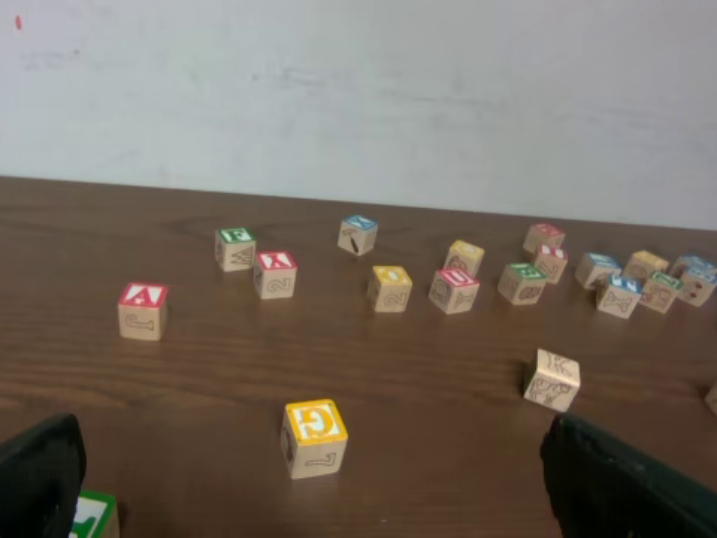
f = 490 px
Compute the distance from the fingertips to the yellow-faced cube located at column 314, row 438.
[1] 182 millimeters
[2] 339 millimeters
1
